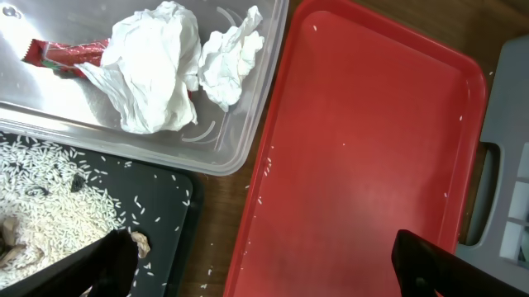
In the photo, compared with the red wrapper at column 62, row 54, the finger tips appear lower.
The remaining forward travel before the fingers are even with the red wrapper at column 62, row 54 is 6.6 inches.
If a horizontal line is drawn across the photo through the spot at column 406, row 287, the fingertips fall above it.
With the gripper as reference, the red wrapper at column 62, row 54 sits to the left.
